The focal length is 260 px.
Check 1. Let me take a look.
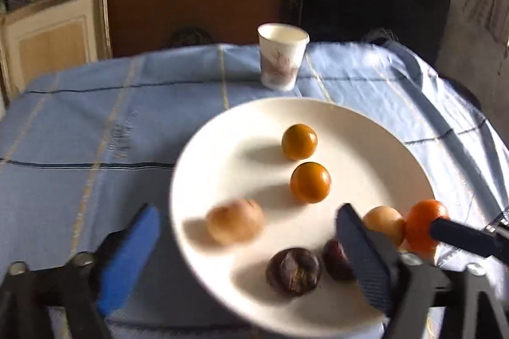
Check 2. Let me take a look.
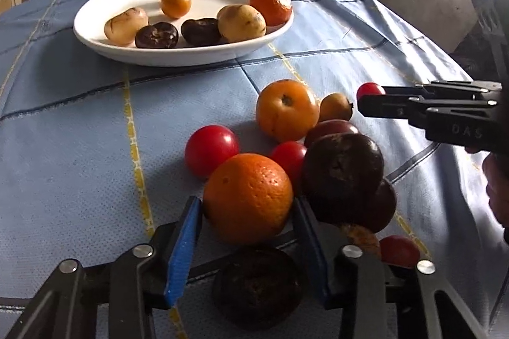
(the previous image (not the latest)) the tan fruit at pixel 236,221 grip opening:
4.4 cm.
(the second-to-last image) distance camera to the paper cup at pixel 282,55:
33.3 cm.
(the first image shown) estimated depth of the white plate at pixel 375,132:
27.9 cm.
